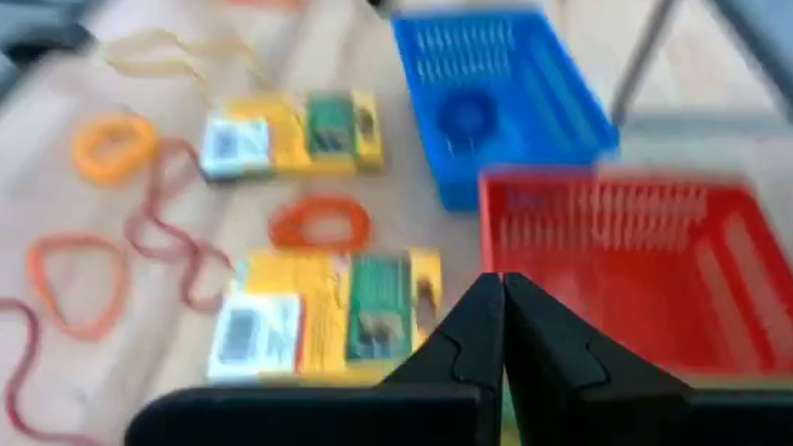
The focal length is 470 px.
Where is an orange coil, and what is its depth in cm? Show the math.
Pixel: (316, 207)
Endpoints: (270, 224), (369, 224)
Span in pixels = 369 - 270 = 99 px
Physical span ≈ 5.7 cm
Depth = focal length * physical span / span in pixels = 470 * 5.7 / 99 = 27.1 cm
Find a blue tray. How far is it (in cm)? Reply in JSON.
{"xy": [506, 109], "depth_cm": 36.3}
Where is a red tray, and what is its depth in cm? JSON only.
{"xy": [647, 245], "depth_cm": 28.9}
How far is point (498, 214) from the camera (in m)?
0.268
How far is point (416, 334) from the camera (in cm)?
24.0
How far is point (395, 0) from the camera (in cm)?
44.7
